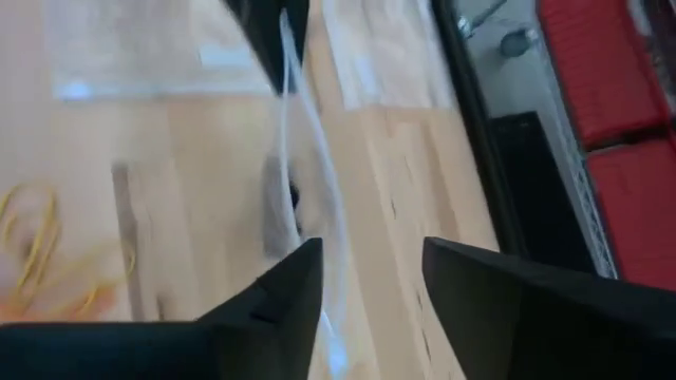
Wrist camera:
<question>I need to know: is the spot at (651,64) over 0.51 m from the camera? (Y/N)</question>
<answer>Y</answer>
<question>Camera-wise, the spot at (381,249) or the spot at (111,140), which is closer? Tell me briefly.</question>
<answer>The spot at (111,140) is closer.</answer>
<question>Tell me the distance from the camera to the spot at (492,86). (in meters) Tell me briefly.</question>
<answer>Roughly 1.559 m from the viewpoint.</answer>
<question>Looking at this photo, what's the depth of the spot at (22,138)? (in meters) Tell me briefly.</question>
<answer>Looks like 0.230 m.</answer>
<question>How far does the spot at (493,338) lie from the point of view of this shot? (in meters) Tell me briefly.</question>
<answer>Depth: 0.067 m.</answer>
